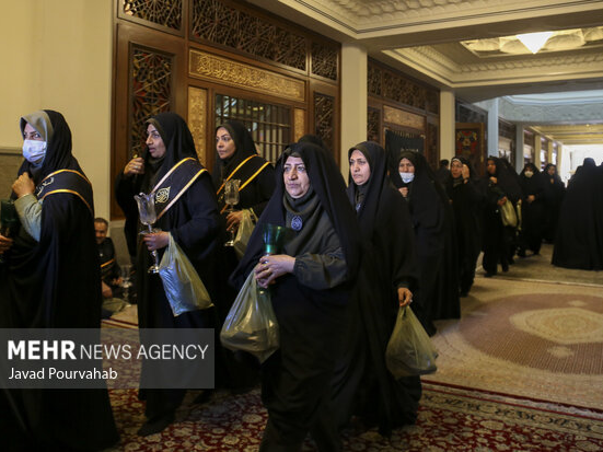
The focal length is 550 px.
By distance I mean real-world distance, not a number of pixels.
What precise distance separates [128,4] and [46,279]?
12.2ft

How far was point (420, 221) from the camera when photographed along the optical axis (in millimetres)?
4122

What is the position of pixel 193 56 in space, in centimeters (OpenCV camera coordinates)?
(-113, -176, 573)

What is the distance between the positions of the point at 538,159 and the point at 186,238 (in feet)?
66.4

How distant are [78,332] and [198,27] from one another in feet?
14.2

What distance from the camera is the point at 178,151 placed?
2692mm

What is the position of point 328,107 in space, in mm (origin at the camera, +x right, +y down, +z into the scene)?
(395, -1704, 7908)

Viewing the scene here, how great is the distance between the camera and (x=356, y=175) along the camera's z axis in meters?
2.74

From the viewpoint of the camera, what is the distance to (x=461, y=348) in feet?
12.8

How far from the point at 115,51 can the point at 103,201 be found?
1.35m

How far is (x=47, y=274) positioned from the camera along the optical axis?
2154 mm

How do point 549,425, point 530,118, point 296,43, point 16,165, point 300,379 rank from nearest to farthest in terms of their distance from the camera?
point 300,379
point 549,425
point 16,165
point 296,43
point 530,118

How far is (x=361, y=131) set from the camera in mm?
8181

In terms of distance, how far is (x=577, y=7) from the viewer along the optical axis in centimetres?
640

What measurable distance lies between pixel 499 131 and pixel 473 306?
11144mm

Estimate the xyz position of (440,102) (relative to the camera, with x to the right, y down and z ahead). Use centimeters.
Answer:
(288, -256, 1134)

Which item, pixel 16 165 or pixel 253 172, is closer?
pixel 253 172

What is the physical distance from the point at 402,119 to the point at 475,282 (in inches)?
169

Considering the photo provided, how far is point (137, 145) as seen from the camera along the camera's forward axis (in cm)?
520

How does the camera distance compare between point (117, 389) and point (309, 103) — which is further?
point (309, 103)

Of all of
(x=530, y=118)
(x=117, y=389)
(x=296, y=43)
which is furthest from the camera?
(x=530, y=118)

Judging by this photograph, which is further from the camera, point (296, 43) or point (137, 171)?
point (296, 43)

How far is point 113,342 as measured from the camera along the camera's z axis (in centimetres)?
392
